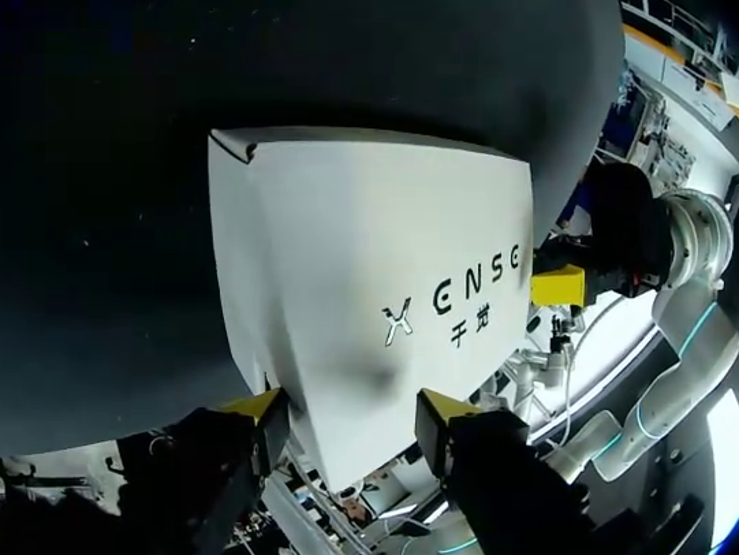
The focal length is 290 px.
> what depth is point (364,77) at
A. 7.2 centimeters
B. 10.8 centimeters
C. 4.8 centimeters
B
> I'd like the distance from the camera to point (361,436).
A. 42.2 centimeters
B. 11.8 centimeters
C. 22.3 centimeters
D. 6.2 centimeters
B
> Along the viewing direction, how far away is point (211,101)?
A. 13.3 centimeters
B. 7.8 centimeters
B
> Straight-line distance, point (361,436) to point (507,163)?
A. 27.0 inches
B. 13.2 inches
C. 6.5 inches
C
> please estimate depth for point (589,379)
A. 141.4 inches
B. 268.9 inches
A
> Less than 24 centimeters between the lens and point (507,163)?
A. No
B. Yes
B
